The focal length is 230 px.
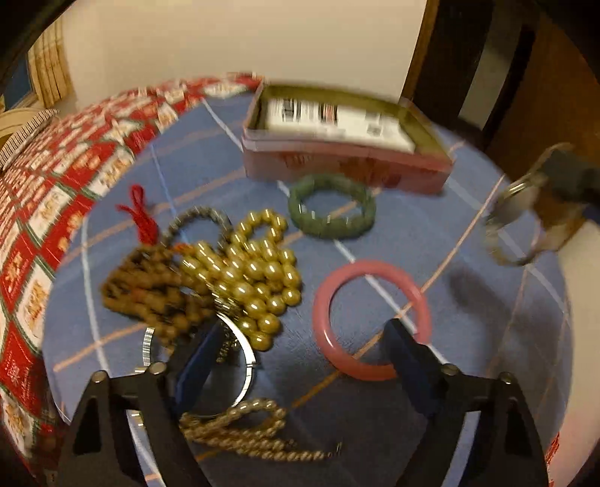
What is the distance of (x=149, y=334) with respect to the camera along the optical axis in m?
0.110

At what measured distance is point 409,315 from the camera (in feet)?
0.455

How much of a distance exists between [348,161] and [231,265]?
12.5 cm

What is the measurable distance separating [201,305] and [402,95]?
1.454 meters

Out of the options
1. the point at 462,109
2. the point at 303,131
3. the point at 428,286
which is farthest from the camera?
the point at 462,109

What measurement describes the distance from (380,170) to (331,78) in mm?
1276

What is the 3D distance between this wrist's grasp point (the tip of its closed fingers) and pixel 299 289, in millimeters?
20

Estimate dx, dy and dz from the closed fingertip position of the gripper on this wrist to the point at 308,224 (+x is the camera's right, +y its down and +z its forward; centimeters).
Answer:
(0.5, -5.8, 3.1)

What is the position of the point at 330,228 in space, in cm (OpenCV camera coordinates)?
(2.0, -2.0, 15.9)

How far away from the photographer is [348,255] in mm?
160

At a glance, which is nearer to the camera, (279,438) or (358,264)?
(279,438)

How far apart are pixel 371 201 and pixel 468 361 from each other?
145mm

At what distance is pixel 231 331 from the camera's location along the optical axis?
117 mm

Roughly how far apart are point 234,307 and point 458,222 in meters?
0.217

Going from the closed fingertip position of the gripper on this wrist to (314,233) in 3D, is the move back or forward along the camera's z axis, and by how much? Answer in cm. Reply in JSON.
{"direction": "forward", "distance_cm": 3.3}

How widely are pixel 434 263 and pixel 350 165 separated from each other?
0.347ft

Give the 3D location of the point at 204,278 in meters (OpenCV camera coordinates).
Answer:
(-0.056, 0.012, 0.123)

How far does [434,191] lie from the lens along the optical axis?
20.2 centimetres

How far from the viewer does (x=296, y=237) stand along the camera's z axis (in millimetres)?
166

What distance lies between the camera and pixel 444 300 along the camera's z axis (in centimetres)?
14.5

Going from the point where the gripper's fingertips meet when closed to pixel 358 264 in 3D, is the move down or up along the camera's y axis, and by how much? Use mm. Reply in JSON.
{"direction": "up", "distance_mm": 30}

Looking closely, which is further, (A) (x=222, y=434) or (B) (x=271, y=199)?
(B) (x=271, y=199)

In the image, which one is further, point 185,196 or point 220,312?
point 185,196

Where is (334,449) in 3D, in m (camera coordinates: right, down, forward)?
(0.017, 0.104, 0.092)

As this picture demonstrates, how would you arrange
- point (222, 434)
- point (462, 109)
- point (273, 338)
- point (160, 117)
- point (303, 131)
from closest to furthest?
point (222, 434) < point (273, 338) < point (303, 131) < point (160, 117) < point (462, 109)

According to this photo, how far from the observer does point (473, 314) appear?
139 millimetres

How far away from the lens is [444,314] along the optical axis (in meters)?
0.139
